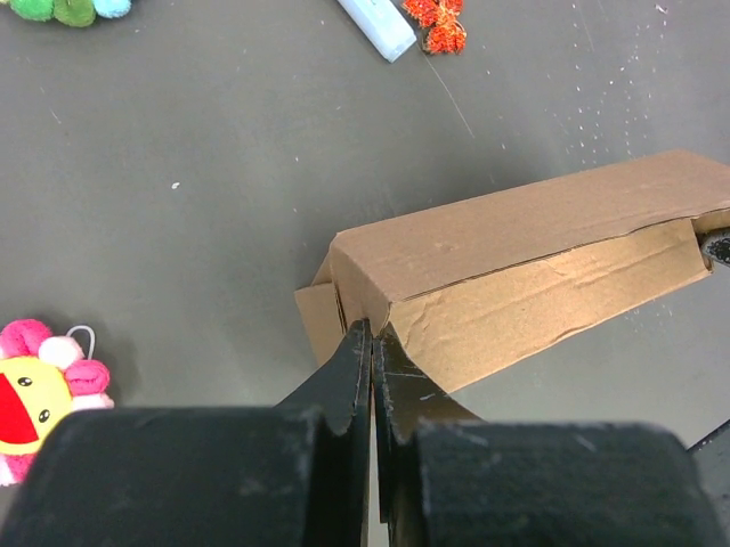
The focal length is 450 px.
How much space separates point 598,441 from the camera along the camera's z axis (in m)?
0.032

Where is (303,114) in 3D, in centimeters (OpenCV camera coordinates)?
(-3.6, -8.7, 24.3)

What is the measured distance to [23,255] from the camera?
0.199 metres

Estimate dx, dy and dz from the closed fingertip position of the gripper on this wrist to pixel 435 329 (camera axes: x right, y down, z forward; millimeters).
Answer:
(23, 1, 15)

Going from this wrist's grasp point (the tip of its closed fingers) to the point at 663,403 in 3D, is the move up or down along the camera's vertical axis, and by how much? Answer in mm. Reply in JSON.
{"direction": "down", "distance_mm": 75}

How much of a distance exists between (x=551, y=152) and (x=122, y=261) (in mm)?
264

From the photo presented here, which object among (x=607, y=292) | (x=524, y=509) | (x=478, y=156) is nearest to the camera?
(x=524, y=509)

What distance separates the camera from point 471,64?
278 mm

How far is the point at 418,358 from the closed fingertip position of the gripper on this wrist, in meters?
0.023

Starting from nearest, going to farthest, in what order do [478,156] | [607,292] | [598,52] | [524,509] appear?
[524,509], [607,292], [478,156], [598,52]

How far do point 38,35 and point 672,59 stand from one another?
408 millimetres

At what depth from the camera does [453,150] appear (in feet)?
0.890

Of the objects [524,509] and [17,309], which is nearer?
[524,509]

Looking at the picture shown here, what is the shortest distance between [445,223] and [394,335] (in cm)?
5.0

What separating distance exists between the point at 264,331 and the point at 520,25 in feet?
0.836

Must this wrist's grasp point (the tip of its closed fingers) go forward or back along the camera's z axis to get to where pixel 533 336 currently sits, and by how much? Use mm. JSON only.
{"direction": "forward", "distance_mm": 29}

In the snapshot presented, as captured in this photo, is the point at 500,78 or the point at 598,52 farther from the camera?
the point at 598,52

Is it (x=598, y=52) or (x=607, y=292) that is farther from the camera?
(x=598, y=52)

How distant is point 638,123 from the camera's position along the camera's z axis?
32.0 cm

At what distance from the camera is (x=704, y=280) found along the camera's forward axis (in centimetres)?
33.5

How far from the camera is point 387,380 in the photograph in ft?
0.304

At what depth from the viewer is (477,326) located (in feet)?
0.558

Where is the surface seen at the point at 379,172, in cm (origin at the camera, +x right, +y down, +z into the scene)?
(0.5, -5.8, 25.5)

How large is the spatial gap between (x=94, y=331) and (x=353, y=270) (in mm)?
141

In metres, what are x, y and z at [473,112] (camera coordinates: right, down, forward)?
(0.064, -0.101, 0.277)

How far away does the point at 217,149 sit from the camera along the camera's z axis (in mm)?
228

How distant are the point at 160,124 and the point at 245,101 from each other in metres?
0.044
